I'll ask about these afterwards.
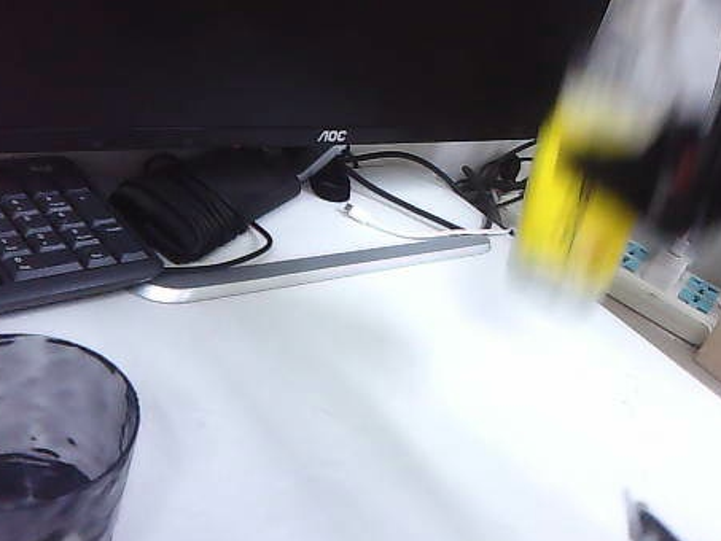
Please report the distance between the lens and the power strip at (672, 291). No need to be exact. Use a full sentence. The power strip at (672, 291) lies at roughly 731 mm from the camera.
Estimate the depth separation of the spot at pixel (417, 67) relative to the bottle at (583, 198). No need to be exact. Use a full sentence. Relative to the bottle at (583, 198), the spot at pixel (417, 67) is further back by 177 mm.
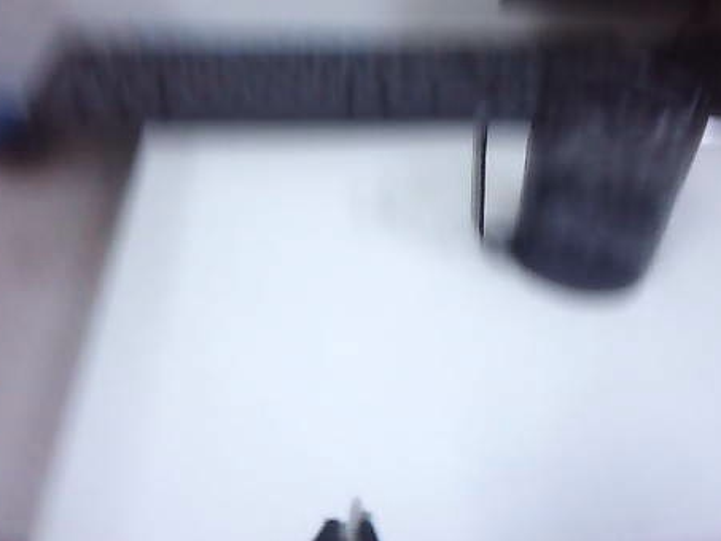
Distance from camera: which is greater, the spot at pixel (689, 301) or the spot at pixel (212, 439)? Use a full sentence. Of the spot at pixel (689, 301) and the spot at pixel (212, 439), the one farther from the camera is the spot at pixel (689, 301).
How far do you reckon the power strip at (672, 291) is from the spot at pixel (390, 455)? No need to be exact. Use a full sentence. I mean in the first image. The spot at pixel (390, 455) lies at a distance from the power strip at (672, 291) of about 460 mm.
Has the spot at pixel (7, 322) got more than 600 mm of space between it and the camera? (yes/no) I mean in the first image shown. No
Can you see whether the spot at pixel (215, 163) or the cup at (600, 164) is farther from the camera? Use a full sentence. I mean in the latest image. Measured from the camera, the farther of the spot at pixel (215, 163) and the cup at (600, 164) is the spot at pixel (215, 163).
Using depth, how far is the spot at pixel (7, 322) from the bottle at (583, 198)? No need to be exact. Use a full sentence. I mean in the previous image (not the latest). The 3D distance between the spot at pixel (7, 322) and the bottle at (583, 198) comes to 307 mm.
